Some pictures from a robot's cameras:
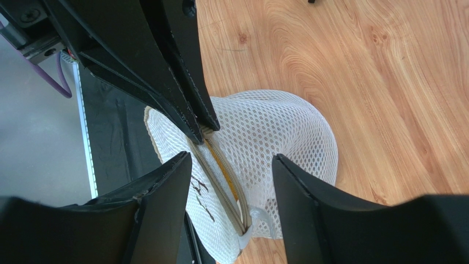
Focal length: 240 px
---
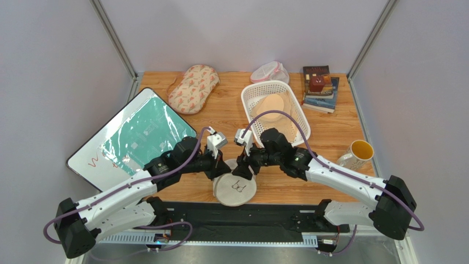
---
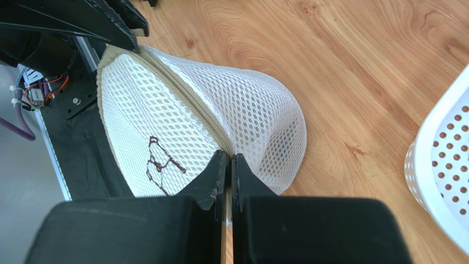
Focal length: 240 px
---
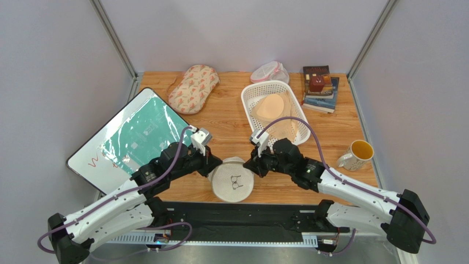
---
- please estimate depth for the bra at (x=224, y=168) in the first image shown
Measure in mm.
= 152
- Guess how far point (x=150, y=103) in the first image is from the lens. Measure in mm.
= 138
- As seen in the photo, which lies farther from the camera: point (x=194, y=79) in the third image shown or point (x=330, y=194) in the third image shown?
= point (x=330, y=194) in the third image shown
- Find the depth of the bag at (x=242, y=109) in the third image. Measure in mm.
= 165
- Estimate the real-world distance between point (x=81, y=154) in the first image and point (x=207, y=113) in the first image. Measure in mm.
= 306
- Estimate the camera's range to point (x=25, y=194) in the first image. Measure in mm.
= 364
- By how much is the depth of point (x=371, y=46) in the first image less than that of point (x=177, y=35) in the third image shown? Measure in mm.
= 66
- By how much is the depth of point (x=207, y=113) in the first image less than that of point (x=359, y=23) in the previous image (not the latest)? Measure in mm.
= 158
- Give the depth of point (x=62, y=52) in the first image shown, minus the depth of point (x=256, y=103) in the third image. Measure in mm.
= 205
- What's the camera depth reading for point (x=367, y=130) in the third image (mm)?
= 266
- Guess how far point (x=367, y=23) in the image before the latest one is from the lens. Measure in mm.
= 291
